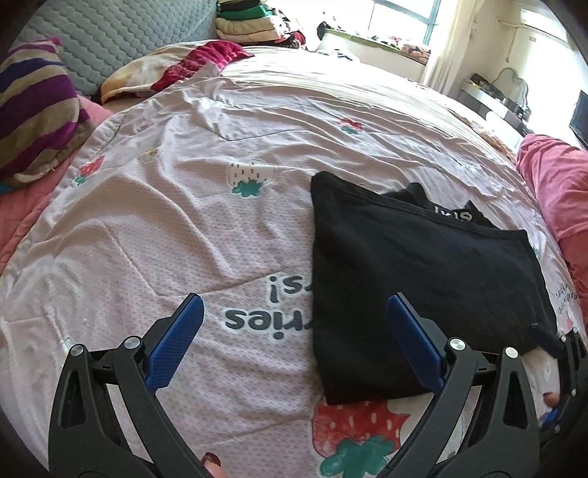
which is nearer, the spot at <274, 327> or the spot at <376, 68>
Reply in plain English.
In the comparison between the spot at <274, 327> and the spot at <376, 68>, the closer to the camera is the spot at <274, 327>.

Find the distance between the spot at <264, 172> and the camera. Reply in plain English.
From the viewpoint of this photo, the spot at <264, 172> is 26.3 cm away.

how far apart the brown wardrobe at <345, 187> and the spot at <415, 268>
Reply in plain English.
I don't see a brown wardrobe.

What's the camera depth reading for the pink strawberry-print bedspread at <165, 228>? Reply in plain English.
The range from the camera to the pink strawberry-print bedspread at <165, 228> is 20.2 cm.

